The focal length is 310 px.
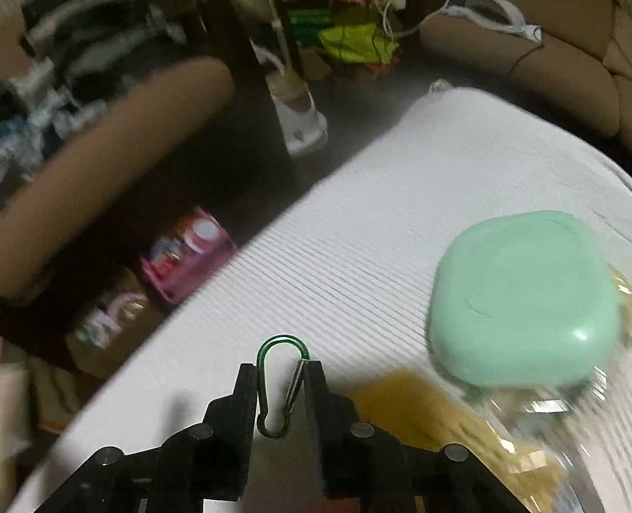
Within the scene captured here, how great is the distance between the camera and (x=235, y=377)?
19.6cm

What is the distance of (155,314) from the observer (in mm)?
628

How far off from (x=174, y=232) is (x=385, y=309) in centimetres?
64.6

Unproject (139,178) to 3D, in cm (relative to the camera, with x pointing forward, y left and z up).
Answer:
(57.6, 36.5, 17.5)

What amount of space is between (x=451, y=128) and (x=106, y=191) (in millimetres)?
594

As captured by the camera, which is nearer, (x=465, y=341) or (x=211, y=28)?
(x=465, y=341)

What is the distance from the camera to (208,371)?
201mm

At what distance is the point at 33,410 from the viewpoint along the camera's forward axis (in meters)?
0.40

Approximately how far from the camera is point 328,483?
62 mm

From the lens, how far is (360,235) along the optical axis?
248 mm

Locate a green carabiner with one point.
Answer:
(280, 387)

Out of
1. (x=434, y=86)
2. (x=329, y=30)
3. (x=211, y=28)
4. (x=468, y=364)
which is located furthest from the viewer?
(x=329, y=30)

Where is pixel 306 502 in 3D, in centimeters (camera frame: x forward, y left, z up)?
(14.0, 0.1, -14.1)

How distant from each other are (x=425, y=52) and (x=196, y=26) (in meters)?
0.62

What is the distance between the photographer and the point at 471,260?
0.562 ft

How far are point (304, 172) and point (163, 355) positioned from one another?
78.8 cm

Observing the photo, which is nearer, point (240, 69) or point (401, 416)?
point (401, 416)

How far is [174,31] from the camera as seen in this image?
0.56 m
